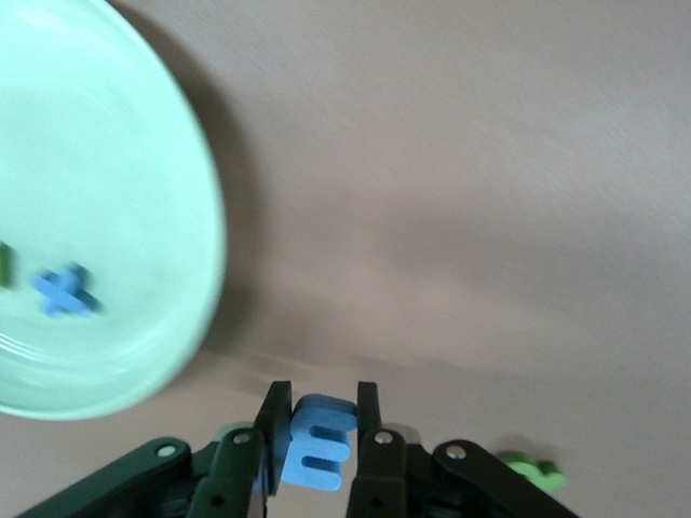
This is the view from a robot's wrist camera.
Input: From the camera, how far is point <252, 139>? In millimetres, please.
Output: About 180mm from the camera.
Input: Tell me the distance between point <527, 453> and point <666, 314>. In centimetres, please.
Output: About 9.4cm, straight-line.
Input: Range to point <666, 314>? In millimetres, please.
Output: 186mm or so.
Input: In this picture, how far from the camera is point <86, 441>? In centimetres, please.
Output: The camera is 23.9cm from point <86, 441>.
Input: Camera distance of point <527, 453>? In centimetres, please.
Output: 21.3cm or so.
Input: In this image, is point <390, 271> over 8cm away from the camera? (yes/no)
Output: yes
